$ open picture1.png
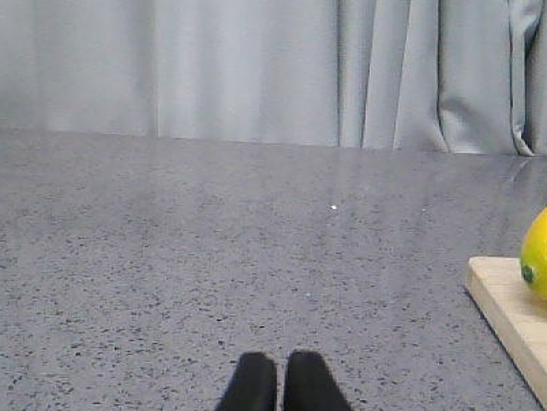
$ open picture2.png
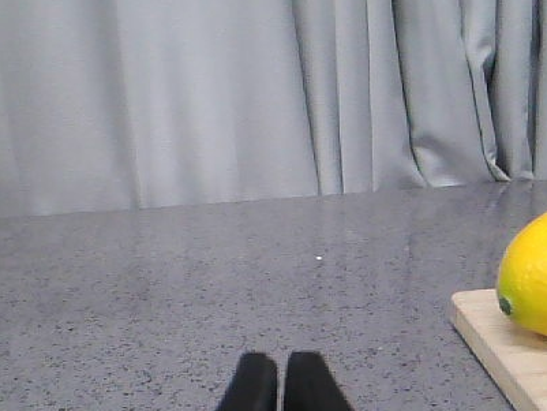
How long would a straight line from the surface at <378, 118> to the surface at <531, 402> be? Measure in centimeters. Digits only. 45.7
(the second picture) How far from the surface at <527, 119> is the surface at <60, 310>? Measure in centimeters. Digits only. 51.0
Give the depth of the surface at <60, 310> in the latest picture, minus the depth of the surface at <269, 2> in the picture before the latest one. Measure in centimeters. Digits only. -20.9
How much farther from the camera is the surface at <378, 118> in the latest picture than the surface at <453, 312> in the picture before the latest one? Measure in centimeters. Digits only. 34.3
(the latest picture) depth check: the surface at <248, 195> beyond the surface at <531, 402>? yes
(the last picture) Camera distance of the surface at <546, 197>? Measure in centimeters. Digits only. 66.2
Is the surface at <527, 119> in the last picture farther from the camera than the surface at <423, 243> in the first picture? yes
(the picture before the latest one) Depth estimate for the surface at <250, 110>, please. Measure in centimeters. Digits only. 70.4
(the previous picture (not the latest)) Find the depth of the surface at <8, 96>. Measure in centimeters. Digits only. 69.0
